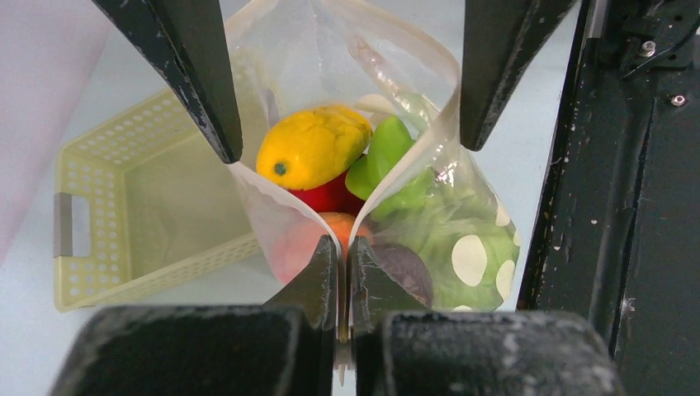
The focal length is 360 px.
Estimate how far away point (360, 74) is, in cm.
21.6
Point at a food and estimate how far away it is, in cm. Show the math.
Location: (314, 143)
Opposite edges: (294, 114), (331, 179)
Size in the image = √((331 - 294)² + (179 - 114)²) = 75 px
Physical size ≈ 4.5 cm
Depth = focal length · physical size / size in the image = 360 · 4.5 / 75 = 21.6 cm
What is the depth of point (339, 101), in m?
0.24
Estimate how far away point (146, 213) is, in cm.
47.8
